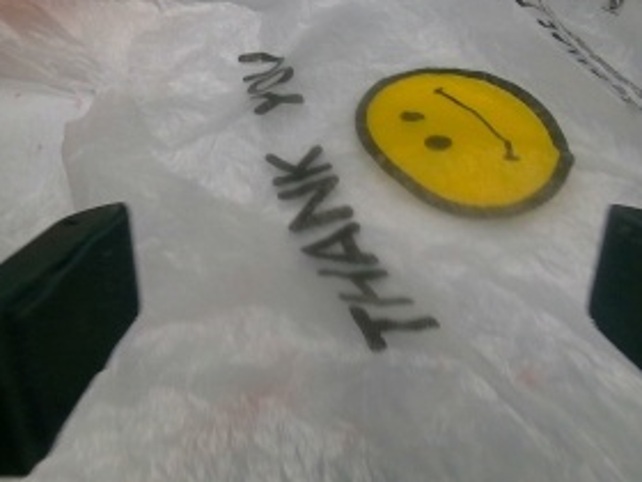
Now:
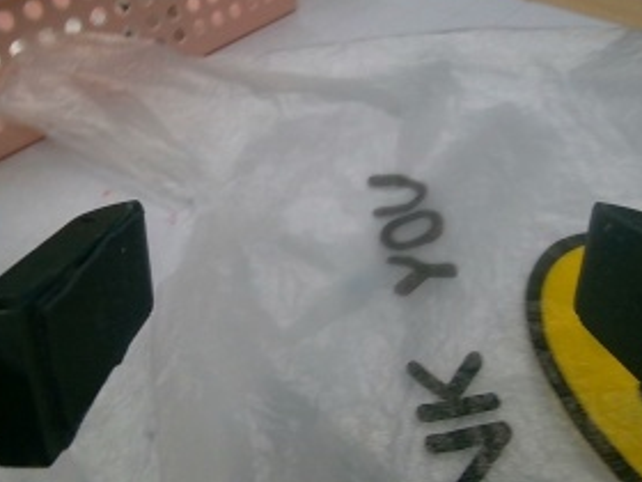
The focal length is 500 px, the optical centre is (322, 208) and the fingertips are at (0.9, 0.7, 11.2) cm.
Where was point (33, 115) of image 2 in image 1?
out of view
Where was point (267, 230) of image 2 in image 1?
[156, 96]
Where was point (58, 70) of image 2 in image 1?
out of view
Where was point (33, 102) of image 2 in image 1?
out of view
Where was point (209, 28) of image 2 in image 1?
out of view
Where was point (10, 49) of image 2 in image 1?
out of view
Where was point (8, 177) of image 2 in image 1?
out of view
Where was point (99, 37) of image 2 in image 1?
out of view
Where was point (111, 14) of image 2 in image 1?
out of view
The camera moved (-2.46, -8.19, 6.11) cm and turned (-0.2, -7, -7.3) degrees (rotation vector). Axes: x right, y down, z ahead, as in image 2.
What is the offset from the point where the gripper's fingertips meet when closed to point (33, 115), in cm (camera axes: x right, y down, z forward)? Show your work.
Same point in image 1: out of view, so can't triangulate
Estimated depth ≈ 26.7 cm
Right of the camera ≈ -15.6 cm
Down from the camera ≈ -5.0 cm
From the fingertips = (right, down, depth) − fingertips = (-15.6, -5.0, 26.7) − (0.9, 0.7, 11.2) = (-16.5, -5.7, 15.5) cm
If I closed now, would that point be between the fingertips? no
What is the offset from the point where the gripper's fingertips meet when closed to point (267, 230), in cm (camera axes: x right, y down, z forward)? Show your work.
Same point in image 1: (156, 96)
Lens distortion: small
With the camera's turn undone = (156, 96) rotated by (0.2, 7, 7.3) degrees = (236, 82)
Disparity in y = 82 − 230 = -148 px
Pixels from centre = 82 − 208 = -126 px
Depth = (focal length × move down − pixels from centre × move ahead) ÷ disparity = (500 × (-8.19) − (-126) × 6.11) ÷ (-148) = (-4095 − (-769.86)) ÷ (-148) = -3325.14 ÷ (-148) = 22.5 cm
Right of the camera = (x − centre x) × depth ÷ focal length = (267 − 322) × 22.5 ÷ 500 = -2.5 cm
Down from the camera = (y − centre y) × depth ÷ focal length = (230 − 208) × 22.5 ÷ 500 = 1.0 cm
From the fingertips = (right, down, depth) − fingertips = (-2.5, 1.0, 22.5) − (0.9, 0.7, 11.2) = (-3.4, 0.3, 11.3) cm
If I closed now, would that point be between the fingertips? no
